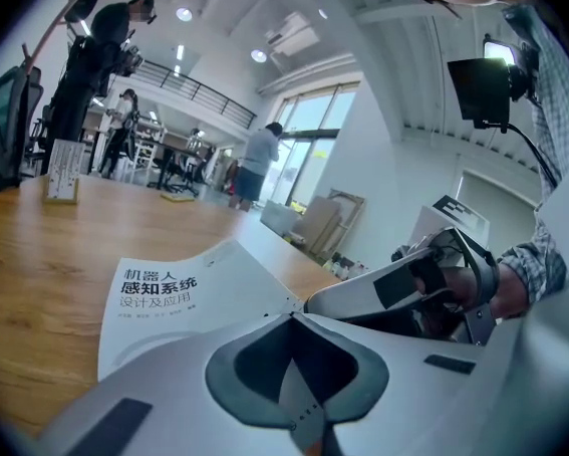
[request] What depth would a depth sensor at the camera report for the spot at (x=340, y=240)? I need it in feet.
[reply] 7.8 ft.
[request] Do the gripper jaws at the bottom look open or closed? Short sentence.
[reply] The jaws look closed, with their tips together.
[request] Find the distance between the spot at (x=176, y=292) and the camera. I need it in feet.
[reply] 0.5 ft.
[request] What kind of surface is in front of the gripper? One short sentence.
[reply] It's a wooden tabletop.
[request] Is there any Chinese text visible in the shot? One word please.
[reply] Yes
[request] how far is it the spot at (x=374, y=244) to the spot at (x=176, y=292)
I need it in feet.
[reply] 8.3 ft.
